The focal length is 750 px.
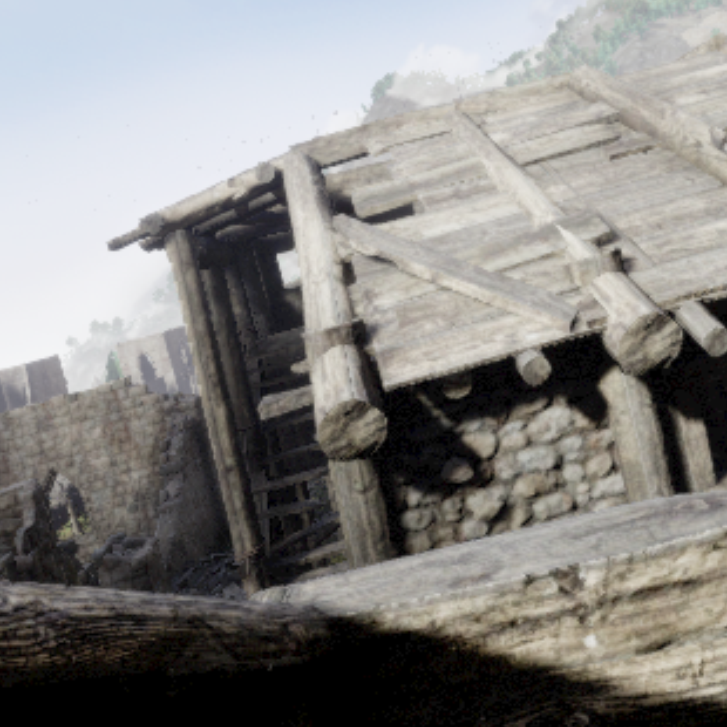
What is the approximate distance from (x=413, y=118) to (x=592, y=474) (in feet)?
21.4

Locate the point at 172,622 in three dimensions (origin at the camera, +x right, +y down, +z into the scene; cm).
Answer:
(-44, 60, 186)

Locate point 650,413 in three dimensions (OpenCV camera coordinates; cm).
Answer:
(262, 45, 675)

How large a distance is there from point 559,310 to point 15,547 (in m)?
14.6

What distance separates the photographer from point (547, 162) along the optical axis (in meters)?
9.24

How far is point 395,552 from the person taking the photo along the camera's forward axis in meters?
6.81

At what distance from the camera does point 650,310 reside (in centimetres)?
597

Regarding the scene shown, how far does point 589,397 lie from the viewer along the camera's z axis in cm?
688

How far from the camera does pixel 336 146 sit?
1121cm

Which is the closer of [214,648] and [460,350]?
[214,648]

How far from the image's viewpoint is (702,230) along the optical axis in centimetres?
711

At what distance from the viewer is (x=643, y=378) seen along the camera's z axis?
673 centimetres

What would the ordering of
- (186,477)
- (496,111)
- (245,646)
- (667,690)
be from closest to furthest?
(245,646), (667,690), (496,111), (186,477)

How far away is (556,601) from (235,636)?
128cm

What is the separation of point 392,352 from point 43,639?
17.5 ft

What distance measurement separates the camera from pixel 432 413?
687cm

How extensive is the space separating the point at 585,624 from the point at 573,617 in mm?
51

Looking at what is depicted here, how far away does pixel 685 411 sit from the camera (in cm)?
701

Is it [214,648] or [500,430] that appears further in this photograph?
[500,430]

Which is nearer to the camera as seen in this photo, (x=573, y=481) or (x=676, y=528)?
(x=676, y=528)

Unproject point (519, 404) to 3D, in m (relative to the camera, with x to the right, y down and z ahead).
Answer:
(1.44, 0.37, 6.89)

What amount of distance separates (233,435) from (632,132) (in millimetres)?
7288

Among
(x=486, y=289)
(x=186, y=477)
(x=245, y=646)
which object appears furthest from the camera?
(x=186, y=477)
